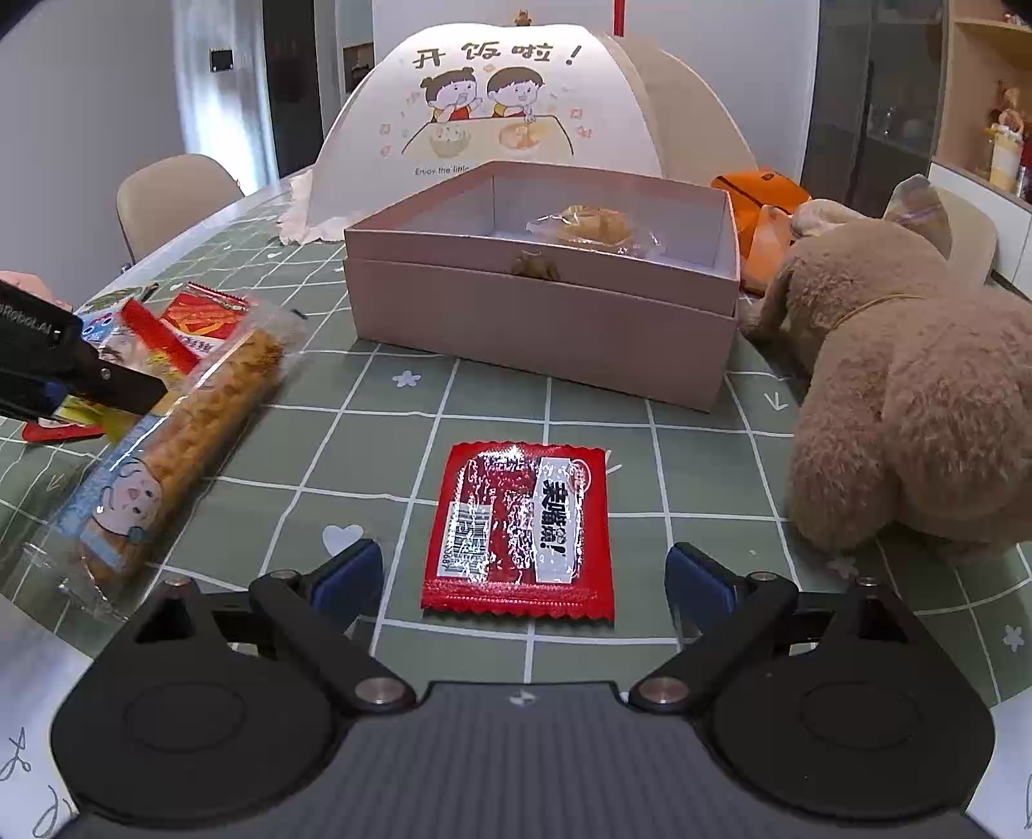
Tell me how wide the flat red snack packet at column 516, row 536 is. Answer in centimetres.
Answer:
~6.0 cm
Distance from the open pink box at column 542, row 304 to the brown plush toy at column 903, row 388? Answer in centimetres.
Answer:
~15.6 cm
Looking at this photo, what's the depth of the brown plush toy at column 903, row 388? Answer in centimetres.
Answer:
~10.7 cm
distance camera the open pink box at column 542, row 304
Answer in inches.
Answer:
~8.5 in
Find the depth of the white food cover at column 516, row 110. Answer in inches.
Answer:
~15.5 in
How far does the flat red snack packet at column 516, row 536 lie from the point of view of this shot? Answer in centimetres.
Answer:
~15.9 cm
